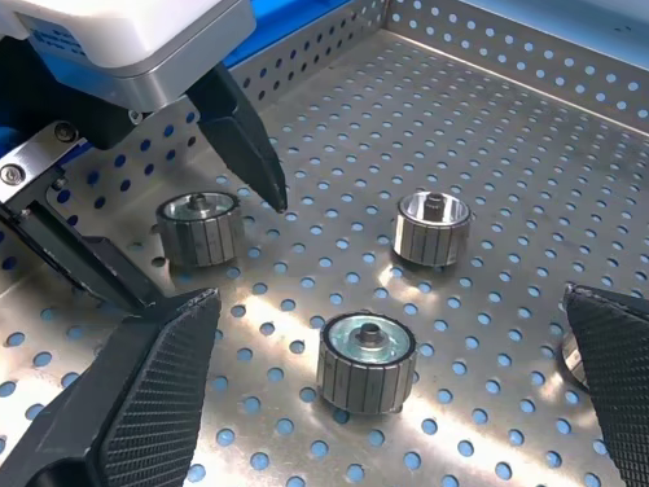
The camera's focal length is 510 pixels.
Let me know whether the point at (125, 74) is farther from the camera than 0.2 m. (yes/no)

No

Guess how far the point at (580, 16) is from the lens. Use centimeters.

About 58.5 cm

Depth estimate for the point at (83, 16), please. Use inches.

About 4.3 in

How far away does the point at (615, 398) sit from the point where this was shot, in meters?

About 0.083 m

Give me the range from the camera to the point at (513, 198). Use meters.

About 0.318 m

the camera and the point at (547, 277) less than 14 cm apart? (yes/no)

No

